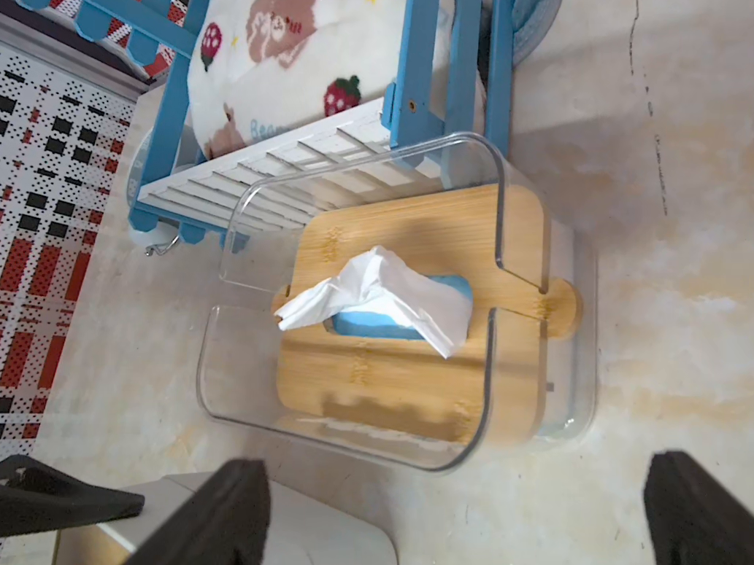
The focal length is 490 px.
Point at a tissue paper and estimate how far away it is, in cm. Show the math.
Pixel: (374, 284)
Edges: (315, 285), (471, 312)
Apparent size = sqrt((471 - 315)^2 + (312 - 285)^2) = 158 px
True size: about 7.5 cm
Depth = focal length * true size / apparent size = 490 * 7.5 / 158 = 23.3 cm
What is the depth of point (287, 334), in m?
0.296
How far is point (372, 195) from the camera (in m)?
0.290
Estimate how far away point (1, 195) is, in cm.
67.6
